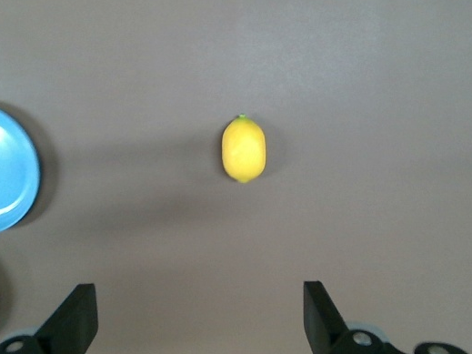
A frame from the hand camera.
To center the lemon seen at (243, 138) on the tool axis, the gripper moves 38 millimeters to the right and 52 millimeters up.
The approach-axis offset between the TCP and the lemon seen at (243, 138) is 297 millimeters.
